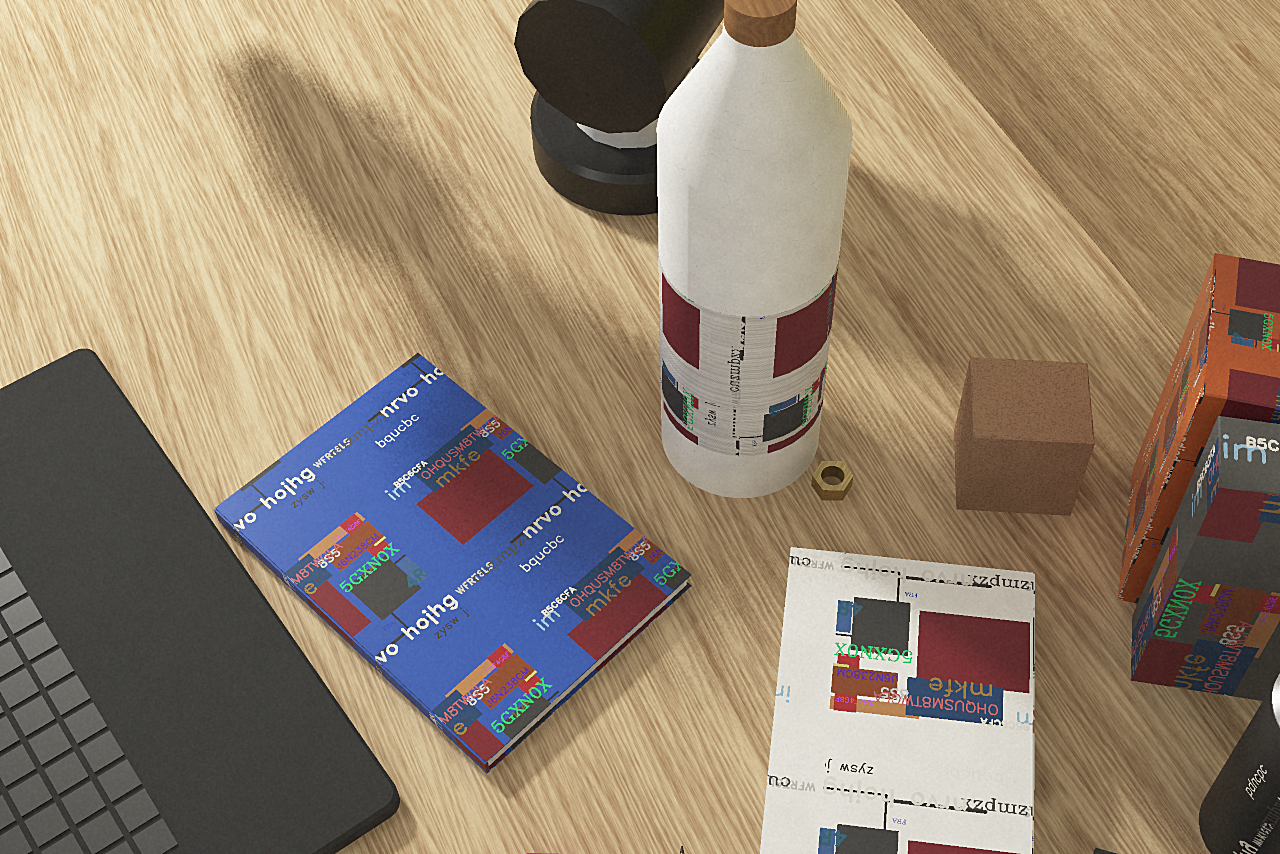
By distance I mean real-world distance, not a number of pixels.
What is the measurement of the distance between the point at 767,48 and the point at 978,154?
403 millimetres

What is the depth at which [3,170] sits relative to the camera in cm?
109.1

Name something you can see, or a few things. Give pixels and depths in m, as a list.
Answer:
- book [454, 557]: 0.902 m

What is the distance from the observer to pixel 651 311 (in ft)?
3.32

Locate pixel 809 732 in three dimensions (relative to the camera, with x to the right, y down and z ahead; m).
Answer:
(0.081, 0.146, 0.819)

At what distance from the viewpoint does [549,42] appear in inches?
38.37

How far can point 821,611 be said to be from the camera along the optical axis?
0.86 metres

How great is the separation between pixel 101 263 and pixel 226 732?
341mm

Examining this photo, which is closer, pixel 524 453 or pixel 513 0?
pixel 524 453

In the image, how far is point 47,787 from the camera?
0.83 meters

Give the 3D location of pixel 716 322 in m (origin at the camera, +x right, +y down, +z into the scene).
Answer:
(0.036, -0.050, 0.817)

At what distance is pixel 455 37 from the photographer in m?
1.16

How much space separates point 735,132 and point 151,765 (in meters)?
0.41

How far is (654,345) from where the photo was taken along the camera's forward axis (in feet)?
3.27

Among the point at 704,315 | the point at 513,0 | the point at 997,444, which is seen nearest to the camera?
the point at 704,315

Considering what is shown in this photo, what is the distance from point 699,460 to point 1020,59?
136.6cm

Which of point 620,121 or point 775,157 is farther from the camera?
point 620,121

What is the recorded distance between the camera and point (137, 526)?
0.92 m
